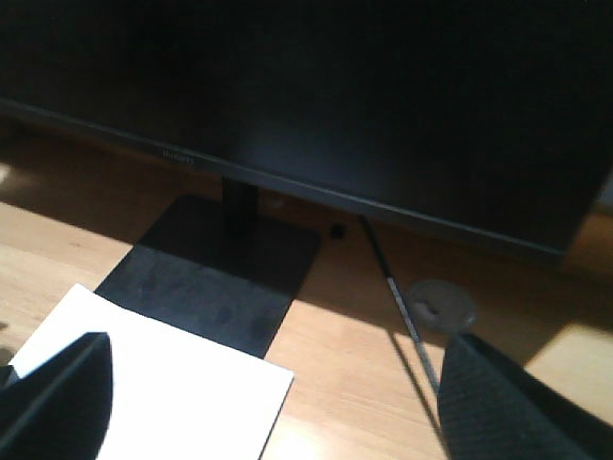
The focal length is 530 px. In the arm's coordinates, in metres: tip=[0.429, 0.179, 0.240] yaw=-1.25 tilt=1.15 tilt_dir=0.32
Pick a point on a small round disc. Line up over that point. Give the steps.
Small round disc: pixel (443, 304)
Where the gripper would land: below the picture
Offset right in the picture: about 0.167 m
Offset up in the picture: about 0.246 m
Picture right, in the arm's axes = (cos(yaw), sin(yaw)) = (cos(-1.25), sin(-1.25)) = (0.315, -0.949)
Picture up, in the arm's axes = (-sin(yaw), cos(yaw)) = (0.949, 0.315)
Move = offset right * picture right + offset up * picture up = 0.167 * (0.315, -0.949) + 0.246 * (0.949, 0.315) = (0.286, -0.081) m
Goal = tip + move = (0.429, 0.179) + (0.286, -0.081) = (0.715, 0.098) m
Distance to move = sqrt(0.286^2 + (-0.081)^2) = 0.297 m
Lined up already (within 0.02 m)? 0.297 >= 0.02, so no
